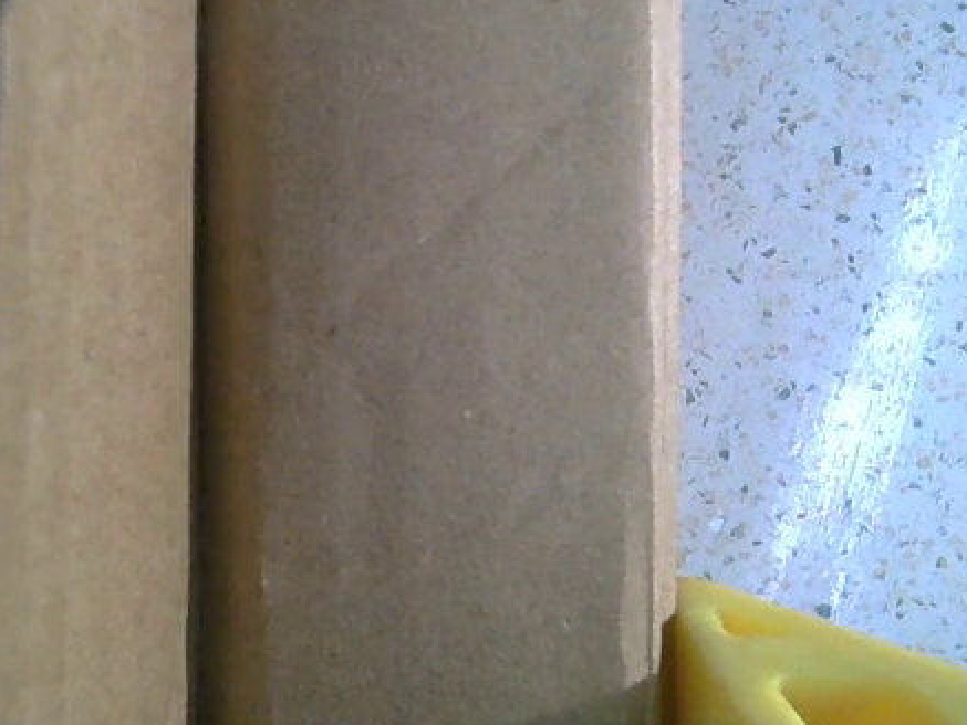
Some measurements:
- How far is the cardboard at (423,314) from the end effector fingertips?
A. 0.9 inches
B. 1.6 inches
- B. 1.6 inches
